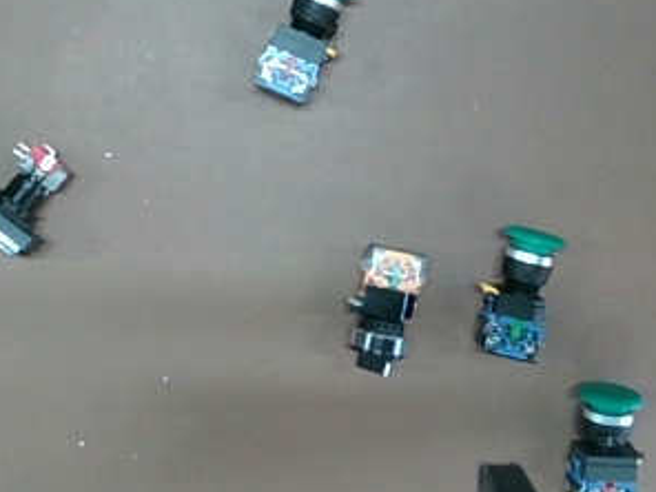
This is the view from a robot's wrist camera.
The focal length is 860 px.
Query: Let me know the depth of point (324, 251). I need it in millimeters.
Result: That's 537 millimeters.
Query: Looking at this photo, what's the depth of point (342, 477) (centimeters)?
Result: Around 55.3 centimeters.
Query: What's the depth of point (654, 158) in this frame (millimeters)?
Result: The depth is 543 millimeters.
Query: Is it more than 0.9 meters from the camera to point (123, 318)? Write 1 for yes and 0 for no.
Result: 0
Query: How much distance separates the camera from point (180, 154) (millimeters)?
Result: It's about 526 millimeters away.
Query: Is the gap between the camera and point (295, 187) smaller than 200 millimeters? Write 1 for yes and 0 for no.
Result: 0
